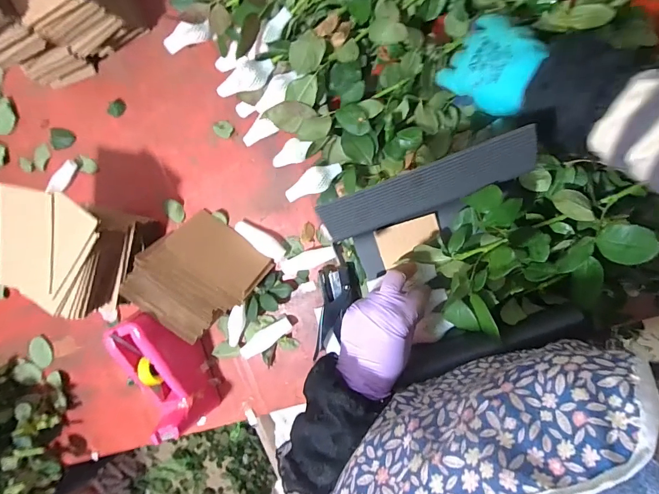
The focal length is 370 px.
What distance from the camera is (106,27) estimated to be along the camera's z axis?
51.9 cm

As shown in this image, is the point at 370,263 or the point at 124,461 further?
the point at 124,461

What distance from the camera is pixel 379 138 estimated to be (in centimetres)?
47.5

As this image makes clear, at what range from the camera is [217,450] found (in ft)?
5.161

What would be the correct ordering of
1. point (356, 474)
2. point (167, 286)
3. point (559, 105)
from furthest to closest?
point (167, 286), point (559, 105), point (356, 474)

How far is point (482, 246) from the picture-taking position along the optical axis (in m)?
0.426

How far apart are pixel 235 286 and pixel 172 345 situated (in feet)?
0.470

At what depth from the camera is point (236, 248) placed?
1.929 ft

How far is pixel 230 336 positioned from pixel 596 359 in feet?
1.673

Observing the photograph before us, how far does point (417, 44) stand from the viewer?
1.461 feet

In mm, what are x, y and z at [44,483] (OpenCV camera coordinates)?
(-535, 446, 765)

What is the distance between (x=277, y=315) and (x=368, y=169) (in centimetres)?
27.5

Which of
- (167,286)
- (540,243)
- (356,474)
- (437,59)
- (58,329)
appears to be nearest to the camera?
(356,474)

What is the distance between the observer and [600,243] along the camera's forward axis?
1.182 ft

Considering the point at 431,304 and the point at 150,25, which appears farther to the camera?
the point at 150,25

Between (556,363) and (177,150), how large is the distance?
577mm

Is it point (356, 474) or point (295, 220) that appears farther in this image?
point (295, 220)

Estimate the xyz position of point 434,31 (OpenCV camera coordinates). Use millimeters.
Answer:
(148, -304, 502)

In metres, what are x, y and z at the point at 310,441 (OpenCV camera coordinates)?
(-0.017, 0.188, 0.373)

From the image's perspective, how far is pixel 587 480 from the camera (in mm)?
196

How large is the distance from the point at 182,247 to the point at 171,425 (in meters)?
0.258

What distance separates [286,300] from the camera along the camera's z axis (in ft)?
1.937

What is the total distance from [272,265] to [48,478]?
62.2 cm
